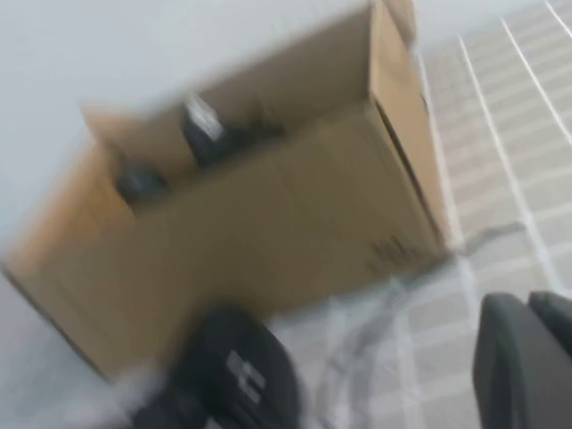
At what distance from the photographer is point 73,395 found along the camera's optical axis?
527 mm

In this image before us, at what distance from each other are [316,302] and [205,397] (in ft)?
0.466

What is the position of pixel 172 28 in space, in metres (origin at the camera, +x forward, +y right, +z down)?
(0.764, -0.141, -0.230)

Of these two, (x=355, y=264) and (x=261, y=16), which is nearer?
(x=355, y=264)

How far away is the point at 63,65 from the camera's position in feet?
2.654

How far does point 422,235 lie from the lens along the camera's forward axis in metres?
0.410

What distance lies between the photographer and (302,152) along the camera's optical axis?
38.4 cm

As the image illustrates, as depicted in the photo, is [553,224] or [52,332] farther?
[52,332]

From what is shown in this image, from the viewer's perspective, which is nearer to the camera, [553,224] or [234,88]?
[553,224]

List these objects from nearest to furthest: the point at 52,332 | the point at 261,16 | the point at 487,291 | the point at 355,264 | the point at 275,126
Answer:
the point at 487,291
the point at 355,264
the point at 275,126
the point at 52,332
the point at 261,16

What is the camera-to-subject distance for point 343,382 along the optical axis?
381 millimetres

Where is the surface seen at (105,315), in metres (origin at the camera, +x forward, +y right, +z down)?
(0.490, -0.145, 0.081)

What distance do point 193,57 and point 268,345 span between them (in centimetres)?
49.3

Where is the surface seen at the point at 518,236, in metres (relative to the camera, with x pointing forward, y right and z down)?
(0.406, 0.153, 0.014)

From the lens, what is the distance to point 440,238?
417 mm

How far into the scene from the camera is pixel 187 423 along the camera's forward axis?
318mm

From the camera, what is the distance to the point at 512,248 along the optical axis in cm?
40.0

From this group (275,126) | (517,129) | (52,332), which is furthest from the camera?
(52,332)

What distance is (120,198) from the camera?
0.618 meters

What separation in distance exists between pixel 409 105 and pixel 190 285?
219 millimetres

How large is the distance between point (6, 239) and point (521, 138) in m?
0.775

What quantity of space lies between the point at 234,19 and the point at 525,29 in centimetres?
33.2

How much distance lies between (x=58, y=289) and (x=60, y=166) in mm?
468
